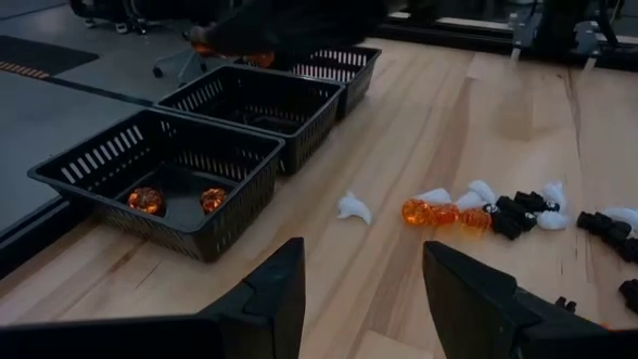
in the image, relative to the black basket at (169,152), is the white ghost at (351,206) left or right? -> right
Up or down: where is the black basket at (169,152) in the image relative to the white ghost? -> up
